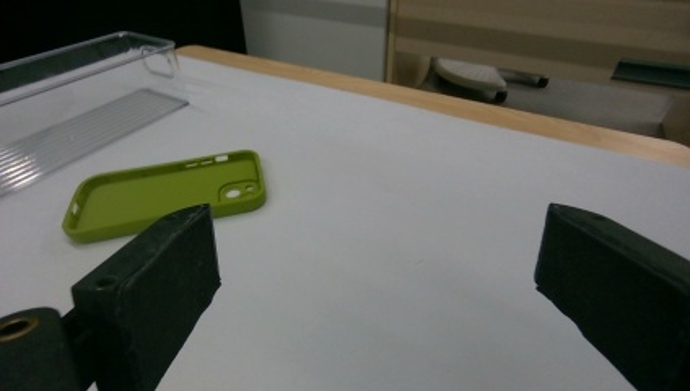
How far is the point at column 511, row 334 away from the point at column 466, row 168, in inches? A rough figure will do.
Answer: 7 in.
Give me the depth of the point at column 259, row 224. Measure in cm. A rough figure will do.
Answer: 28 cm.
